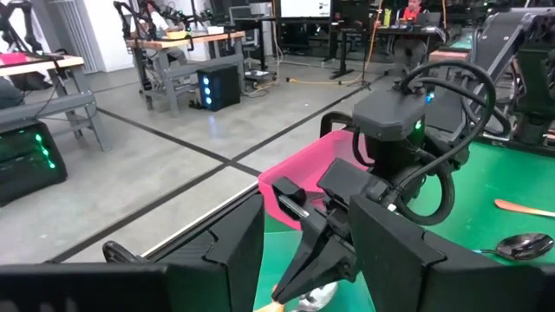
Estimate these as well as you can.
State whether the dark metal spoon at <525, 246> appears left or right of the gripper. My answer: right.
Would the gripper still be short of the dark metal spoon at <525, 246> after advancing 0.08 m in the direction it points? yep
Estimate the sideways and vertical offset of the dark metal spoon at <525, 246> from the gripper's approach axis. It's 0.309 m right and 0.177 m down.
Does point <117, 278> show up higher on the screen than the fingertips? Nope.
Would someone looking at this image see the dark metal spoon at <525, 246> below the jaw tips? Yep.
